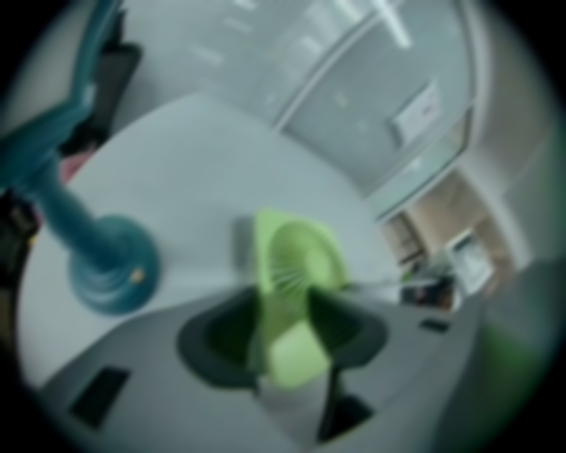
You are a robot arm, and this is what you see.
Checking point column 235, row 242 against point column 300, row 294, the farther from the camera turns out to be point column 235, row 242.
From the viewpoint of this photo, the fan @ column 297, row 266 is 114 mm away.
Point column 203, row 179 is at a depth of 158 mm.
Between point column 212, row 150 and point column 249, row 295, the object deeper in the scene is point column 212, row 150.
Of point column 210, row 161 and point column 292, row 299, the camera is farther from point column 210, row 161.
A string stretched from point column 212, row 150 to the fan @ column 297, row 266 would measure 231 mm.
